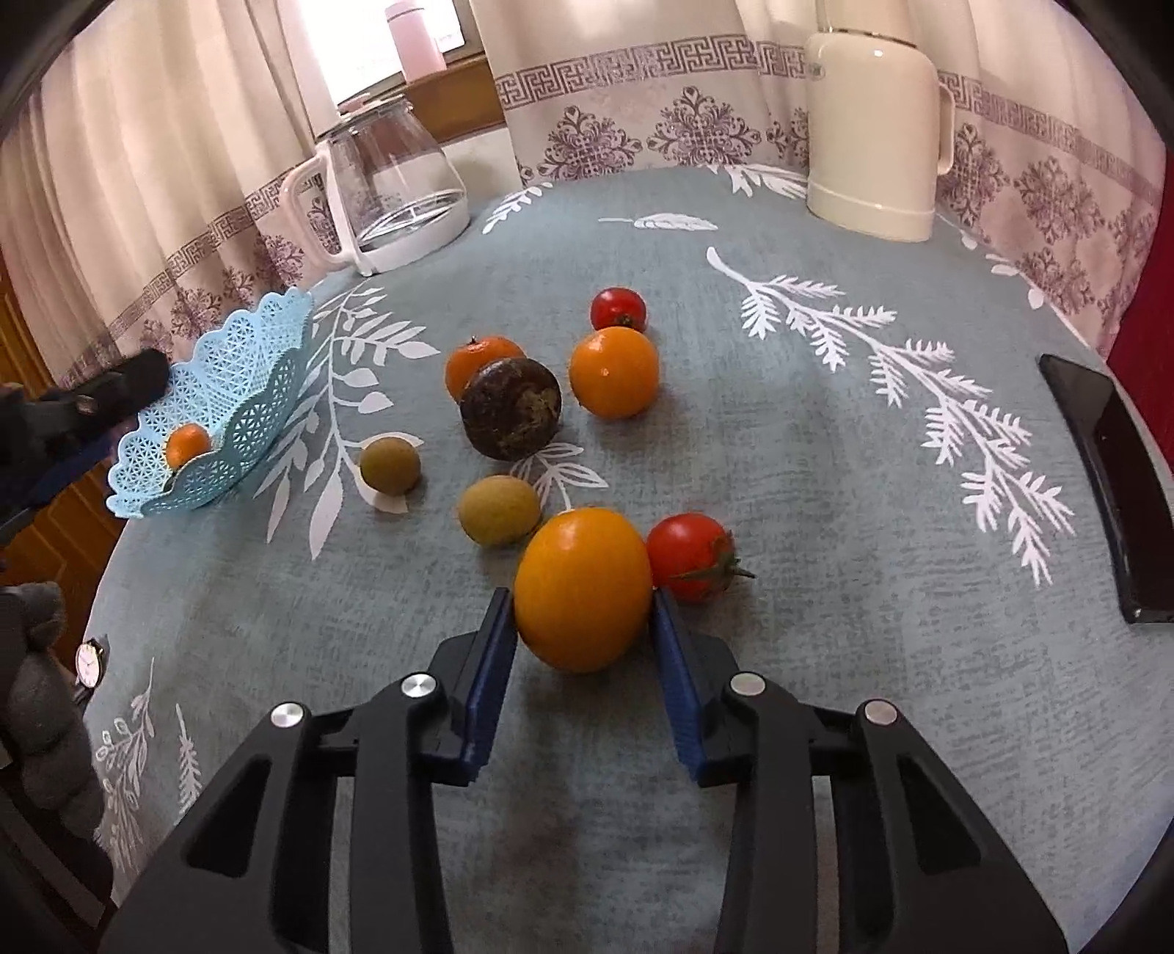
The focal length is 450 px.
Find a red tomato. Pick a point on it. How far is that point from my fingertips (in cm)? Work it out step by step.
Where the fingertips would meet: at (587, 608), depth ~ 12.9 cm
Red tomato: at (690, 548), depth ~ 12.2 cm
Forward = object depth - fingertip depth = 12.2 - 12.9 = -0.7 cm
Right of the fingertips ~ 2.9 cm
Down from the fingertips ~ -1.9 cm
Straight-line distance = sqrt(forward**2 + right**2 + down**2) = sqrt((-0.7)**2 + 2.9**2 + (-1.9)**2) = 3.5 cm
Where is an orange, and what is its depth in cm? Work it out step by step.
Position in the image: (585, 574)
Opposite edges: (582, 508), (582, 672)
Size in pixels = 672 - 508 = 164 px
Real size ~ 4.2 cm
Depth = focal length * real size / size in pixels = 450 * 4.2 / 164 = 11.5 cm
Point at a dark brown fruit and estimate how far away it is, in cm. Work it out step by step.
Position in the image: (511, 405)
Opposite edges: (466, 431), (557, 385)
Size in pixels = sqrt((557 - 466)**2 + (431 - 385)**2) = 102 px
Real size ~ 4.1 cm
Depth = focal length * real size / size in pixels = 450 * 4.1 / 102 = 18.1 cm
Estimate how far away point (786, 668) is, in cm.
11.2
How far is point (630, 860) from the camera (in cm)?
8.4
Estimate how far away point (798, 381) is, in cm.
18.1
